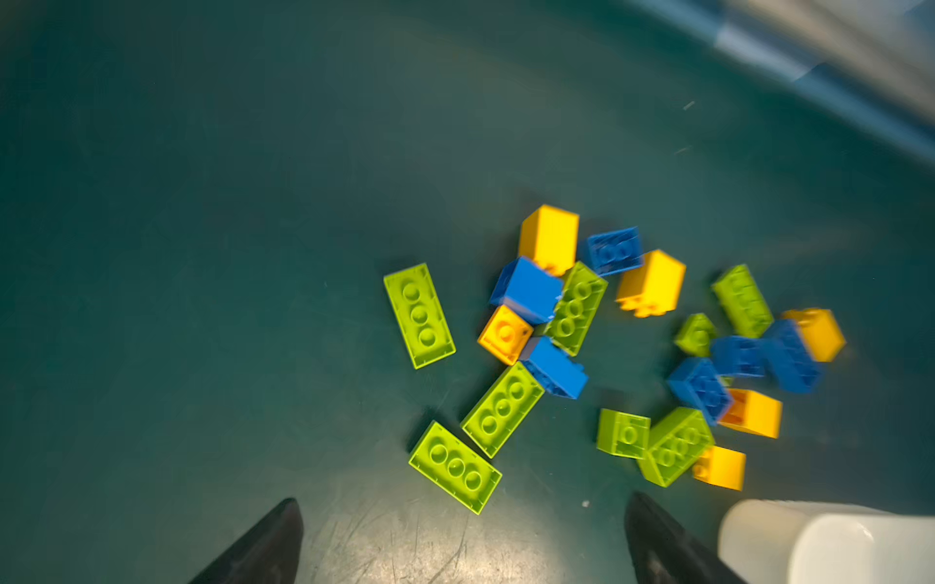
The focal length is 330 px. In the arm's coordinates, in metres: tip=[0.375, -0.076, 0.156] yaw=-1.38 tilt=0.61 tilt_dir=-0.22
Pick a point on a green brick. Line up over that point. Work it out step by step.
Green brick: at (456, 466)
Going straight down, the gripper lands at: (403, 412)
Error right in the picture ≈ 0.036 m
Error up in the picture ≈ -0.035 m
Picture right, in the arm's axes = (cos(yaw), sin(yaw)) = (cos(-1.38), sin(-1.38)) = (0.190, -0.982)
Picture up, in the arm's axes = (-sin(yaw), cos(yaw)) = (0.982, 0.190)
Move = error right × picture right + error up × picture up = 0.036 × (0.190, -0.982) + (-0.035) × (0.982, 0.190) = (-0.028, -0.042) m
Target = tip + move = (0.375, -0.076) + (-0.028, -0.042) = (0.347, -0.118) m
Distance to move = √((-0.028)² + (-0.042)²) = 0.050 m
Lined up before moving (within 0.02 m)? 0.050 ≥ 0.02, so no
